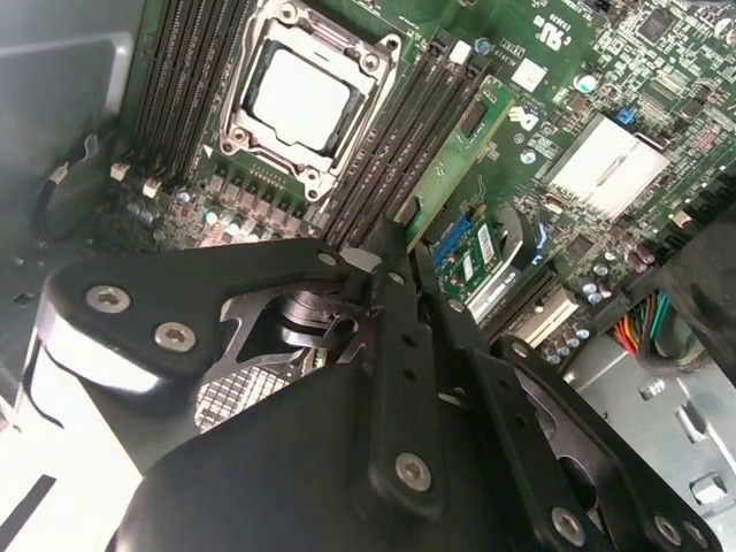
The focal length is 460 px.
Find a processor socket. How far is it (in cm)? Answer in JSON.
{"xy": [311, 86], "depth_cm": 23.5}
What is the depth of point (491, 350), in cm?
12.6
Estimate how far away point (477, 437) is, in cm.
8.7
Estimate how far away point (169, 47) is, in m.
0.238
